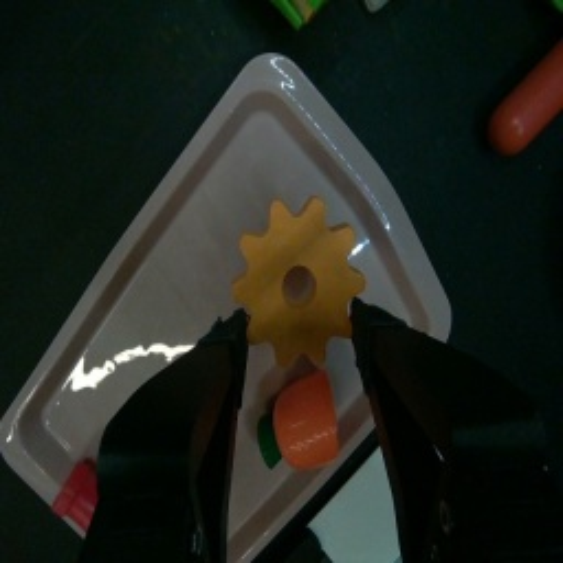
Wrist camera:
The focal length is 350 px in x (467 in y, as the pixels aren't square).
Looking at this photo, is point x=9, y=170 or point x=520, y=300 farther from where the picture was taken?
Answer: point x=520, y=300
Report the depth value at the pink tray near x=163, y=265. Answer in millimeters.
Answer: about 185 mm
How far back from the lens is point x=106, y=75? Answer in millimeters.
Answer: about 165 mm
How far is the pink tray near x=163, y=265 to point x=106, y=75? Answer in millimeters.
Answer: about 74 mm
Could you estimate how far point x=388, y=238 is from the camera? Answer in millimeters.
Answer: about 188 mm
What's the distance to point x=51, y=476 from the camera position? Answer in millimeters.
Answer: about 196 mm
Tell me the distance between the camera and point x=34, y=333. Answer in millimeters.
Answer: about 186 mm
